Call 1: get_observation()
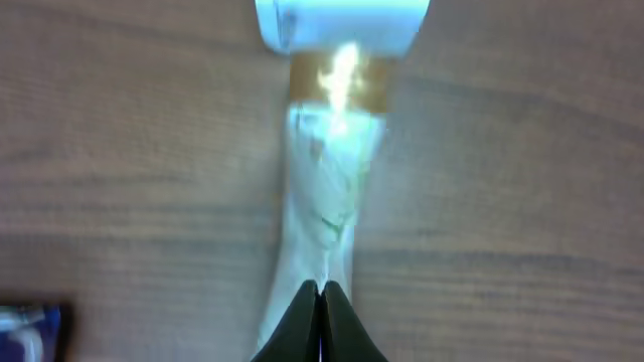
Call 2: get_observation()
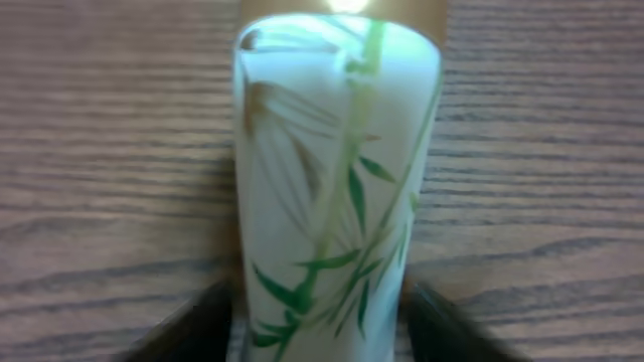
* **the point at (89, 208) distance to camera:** 11.2 cm
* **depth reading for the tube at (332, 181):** 7.4 cm
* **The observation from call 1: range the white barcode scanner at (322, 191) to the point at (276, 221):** 6.4 cm
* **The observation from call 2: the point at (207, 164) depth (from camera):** 11.1 cm
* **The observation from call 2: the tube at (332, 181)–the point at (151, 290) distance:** 8.1 cm
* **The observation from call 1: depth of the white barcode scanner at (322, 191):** 15.5 cm
